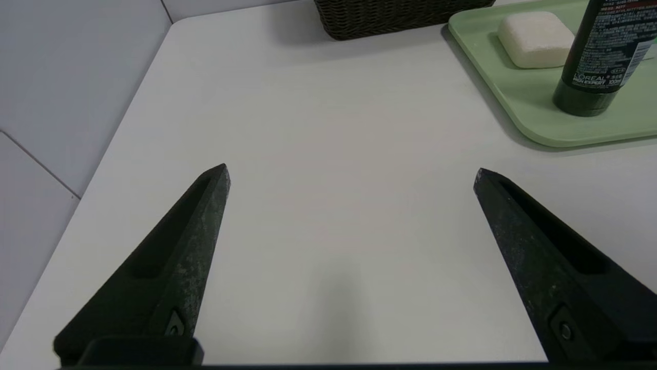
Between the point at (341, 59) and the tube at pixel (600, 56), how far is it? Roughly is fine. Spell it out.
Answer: Twenty-seven centimetres.
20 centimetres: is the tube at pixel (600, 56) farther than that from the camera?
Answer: Yes.
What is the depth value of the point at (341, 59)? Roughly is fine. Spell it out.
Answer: Forty-three centimetres.
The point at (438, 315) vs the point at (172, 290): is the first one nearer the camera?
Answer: No.
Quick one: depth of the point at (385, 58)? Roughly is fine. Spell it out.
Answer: Forty-two centimetres.
